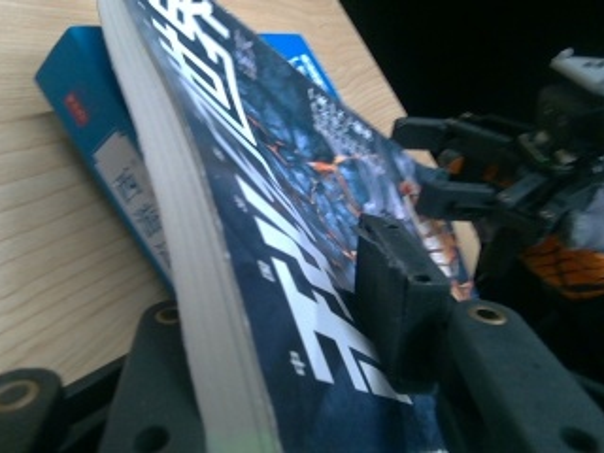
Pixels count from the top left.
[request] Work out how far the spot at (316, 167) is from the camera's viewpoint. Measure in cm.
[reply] 18.5 cm
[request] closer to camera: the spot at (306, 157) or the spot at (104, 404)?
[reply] the spot at (104, 404)
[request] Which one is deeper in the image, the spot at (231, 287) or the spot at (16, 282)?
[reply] the spot at (16, 282)
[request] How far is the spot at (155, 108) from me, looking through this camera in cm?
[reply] 7.8 cm
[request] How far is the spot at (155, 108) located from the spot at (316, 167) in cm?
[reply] 11.2 cm
